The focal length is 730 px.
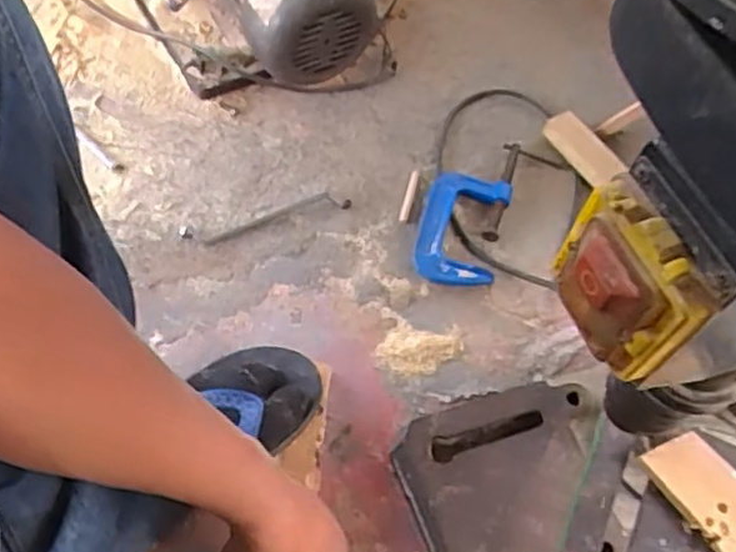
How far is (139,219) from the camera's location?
2.486ft

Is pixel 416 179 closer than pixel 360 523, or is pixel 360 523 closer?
pixel 360 523

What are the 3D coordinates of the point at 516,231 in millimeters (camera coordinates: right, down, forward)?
(153, -47, 782)

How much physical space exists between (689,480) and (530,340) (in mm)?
257

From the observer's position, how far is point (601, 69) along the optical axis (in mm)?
921

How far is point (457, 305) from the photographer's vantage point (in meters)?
0.740

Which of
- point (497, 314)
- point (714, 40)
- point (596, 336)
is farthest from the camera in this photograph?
point (497, 314)

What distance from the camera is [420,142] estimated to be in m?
0.831

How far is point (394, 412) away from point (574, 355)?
0.184 m

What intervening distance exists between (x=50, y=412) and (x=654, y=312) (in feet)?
0.883

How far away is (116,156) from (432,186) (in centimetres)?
35.4

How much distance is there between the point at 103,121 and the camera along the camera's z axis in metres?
0.819

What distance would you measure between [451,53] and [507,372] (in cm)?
42.0

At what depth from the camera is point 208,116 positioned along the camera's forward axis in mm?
842

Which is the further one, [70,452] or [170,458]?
[170,458]

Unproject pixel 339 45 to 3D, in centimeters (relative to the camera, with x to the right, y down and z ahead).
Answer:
(-3.1, -25.1, 78.3)

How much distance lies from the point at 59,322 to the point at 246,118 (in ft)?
1.804

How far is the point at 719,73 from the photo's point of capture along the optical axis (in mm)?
175

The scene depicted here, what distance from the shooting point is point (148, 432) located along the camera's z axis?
388mm

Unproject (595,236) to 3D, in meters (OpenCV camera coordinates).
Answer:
(0.067, -0.012, 0.226)

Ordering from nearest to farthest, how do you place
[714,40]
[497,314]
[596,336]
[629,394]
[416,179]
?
[714,40]
[596,336]
[629,394]
[497,314]
[416,179]

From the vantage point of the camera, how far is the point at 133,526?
0.528m

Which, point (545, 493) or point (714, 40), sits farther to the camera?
point (545, 493)
